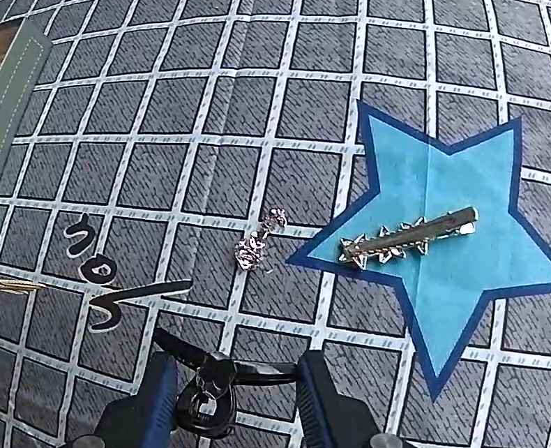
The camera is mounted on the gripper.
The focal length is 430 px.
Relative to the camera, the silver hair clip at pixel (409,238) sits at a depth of 7.1in.
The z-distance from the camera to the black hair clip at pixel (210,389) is 4.7in.
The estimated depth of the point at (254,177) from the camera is 8.3in.
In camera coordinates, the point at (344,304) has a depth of 7.2in.
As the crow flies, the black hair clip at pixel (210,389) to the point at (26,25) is 10.8in.
